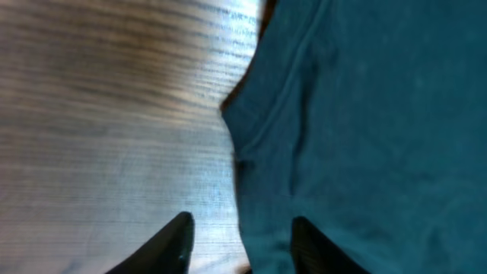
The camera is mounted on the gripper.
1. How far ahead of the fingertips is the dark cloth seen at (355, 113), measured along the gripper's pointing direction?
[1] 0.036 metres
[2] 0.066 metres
2
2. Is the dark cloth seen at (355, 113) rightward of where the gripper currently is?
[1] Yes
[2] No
1
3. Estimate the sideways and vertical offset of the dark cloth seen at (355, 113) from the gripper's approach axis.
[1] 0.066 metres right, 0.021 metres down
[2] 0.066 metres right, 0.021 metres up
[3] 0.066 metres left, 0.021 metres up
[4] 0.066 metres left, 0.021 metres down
2
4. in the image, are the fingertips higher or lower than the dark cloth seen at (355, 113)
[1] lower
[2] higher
1
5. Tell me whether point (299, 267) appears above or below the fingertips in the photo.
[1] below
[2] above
1
